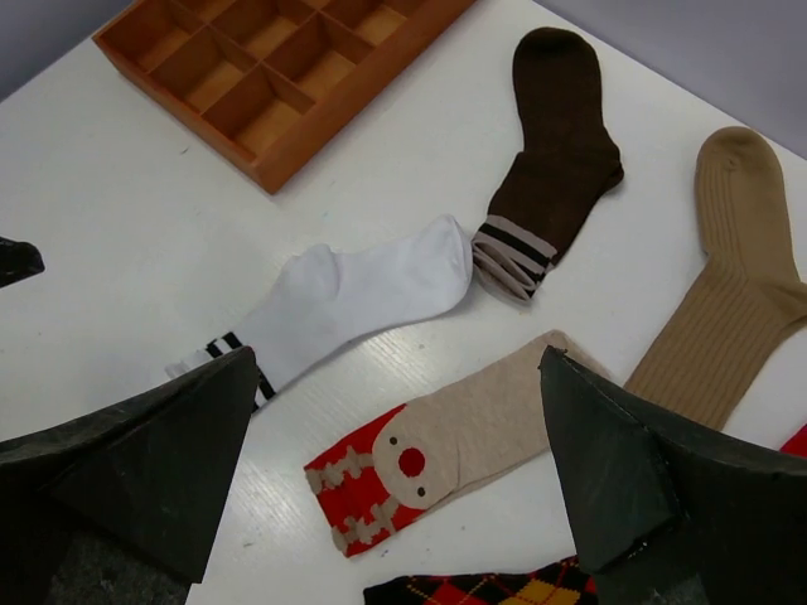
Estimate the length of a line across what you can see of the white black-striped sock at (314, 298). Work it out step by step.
Actual span ≈ 9.7 cm
Endpoints: (293, 257), (340, 349)
Span in pixels = sqrt((340 - 293)^2 + (349 - 257)^2) = 103 px
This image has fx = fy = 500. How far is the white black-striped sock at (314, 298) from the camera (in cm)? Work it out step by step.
Depth = focal length * actual span / span in pixels = 500 * 9.7 / 103 = 47.1 cm
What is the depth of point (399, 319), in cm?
43.5
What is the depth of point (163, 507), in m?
0.10
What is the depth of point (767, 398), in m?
0.40
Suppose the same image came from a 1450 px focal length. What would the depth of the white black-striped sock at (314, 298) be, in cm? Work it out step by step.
Depth = focal length * actual span / span in pixels = 1450 * 9.7 / 103 = 136.6 cm
